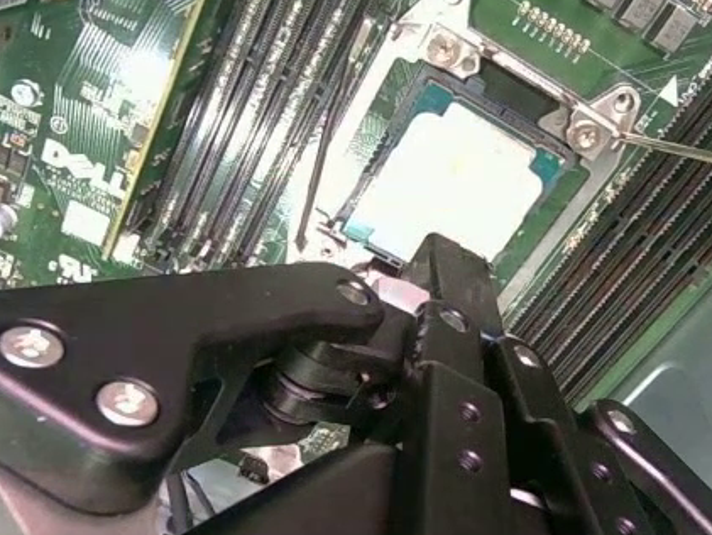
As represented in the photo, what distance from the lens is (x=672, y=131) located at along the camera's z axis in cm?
18.9

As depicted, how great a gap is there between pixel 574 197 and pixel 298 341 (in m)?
0.127

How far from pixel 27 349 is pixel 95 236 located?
165mm

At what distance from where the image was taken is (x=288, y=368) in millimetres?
107

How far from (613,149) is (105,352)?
16.1 cm

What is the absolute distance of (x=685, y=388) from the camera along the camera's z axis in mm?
203

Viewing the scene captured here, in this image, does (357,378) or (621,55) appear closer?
(357,378)

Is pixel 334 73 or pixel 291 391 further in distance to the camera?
pixel 334 73

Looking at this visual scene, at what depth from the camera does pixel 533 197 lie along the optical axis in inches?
7.65

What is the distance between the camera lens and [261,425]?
105 mm

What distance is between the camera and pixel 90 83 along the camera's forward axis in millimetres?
201

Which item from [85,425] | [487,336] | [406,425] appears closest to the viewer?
[85,425]

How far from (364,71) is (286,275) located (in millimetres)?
100

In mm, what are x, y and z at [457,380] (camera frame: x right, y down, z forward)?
(15, 17, 97)

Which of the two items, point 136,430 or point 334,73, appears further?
point 334,73

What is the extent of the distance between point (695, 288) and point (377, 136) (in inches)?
4.47

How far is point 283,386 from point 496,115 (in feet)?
0.375

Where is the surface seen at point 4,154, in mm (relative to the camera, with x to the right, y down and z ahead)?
(-107, -34, 212)

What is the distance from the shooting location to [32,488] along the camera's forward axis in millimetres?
67

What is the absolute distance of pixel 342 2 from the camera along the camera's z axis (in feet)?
0.597

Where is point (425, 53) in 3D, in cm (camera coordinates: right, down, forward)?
(1.9, -5.7, 18.3)

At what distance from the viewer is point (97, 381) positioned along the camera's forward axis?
7.0 centimetres

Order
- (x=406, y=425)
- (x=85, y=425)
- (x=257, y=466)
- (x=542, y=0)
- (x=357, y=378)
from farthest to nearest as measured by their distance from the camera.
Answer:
1. (x=257, y=466)
2. (x=542, y=0)
3. (x=357, y=378)
4. (x=406, y=425)
5. (x=85, y=425)
